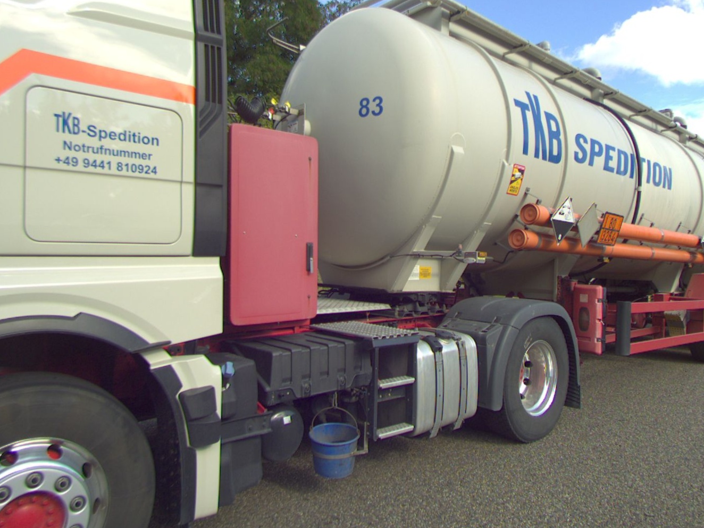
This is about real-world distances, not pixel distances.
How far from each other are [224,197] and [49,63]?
1181 millimetres

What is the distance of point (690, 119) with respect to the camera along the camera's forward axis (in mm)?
8302

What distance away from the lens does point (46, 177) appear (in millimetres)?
1992

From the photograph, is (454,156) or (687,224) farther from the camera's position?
(687,224)

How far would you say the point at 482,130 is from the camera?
3996mm

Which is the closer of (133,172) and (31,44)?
(31,44)

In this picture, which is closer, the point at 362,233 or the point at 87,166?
the point at 87,166

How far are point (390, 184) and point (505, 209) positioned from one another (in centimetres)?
124

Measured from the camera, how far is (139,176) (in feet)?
7.28

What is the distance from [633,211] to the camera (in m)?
5.94

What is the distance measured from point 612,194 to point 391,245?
2.85 meters

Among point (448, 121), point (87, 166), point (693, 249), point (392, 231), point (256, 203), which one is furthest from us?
point (693, 249)

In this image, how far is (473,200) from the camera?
421 centimetres

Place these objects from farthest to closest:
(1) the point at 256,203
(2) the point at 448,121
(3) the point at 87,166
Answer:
(2) the point at 448,121
(1) the point at 256,203
(3) the point at 87,166

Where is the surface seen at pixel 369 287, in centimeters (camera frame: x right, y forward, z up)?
(15, 441, -19)

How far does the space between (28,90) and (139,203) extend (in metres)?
0.56

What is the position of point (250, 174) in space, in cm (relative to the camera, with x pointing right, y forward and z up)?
(-55, 288, 47)

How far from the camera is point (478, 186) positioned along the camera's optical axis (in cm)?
413

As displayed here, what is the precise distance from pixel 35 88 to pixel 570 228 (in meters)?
3.98

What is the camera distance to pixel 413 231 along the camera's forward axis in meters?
4.08

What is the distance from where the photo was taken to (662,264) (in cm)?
763

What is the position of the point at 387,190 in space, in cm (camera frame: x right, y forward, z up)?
(26, 385, 52)

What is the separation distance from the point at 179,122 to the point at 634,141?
534 centimetres
